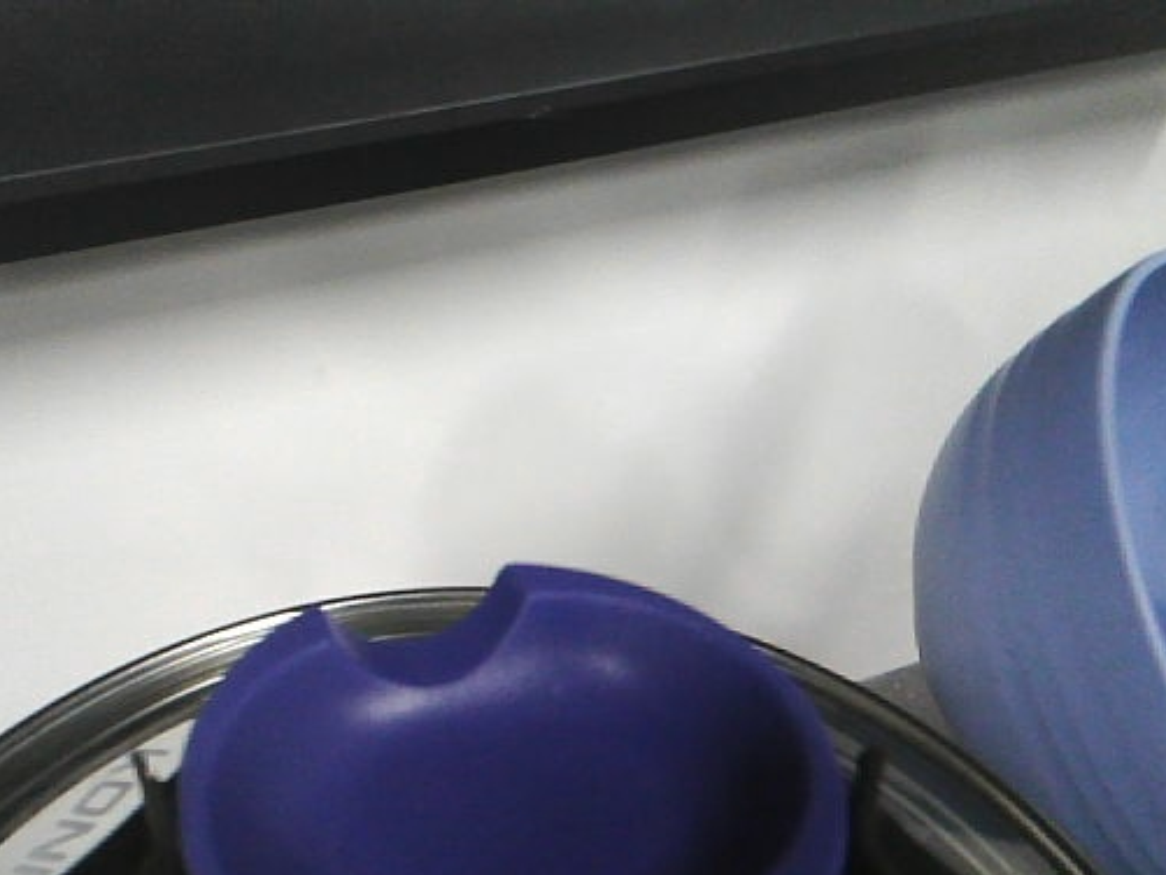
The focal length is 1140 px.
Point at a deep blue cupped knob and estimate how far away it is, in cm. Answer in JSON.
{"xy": [529, 836], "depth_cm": 11.1}
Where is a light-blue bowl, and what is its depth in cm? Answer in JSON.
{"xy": [1088, 557], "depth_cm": 22.6}
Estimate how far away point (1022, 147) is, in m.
0.447
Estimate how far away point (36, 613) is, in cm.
39.9
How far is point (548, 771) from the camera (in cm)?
11.5
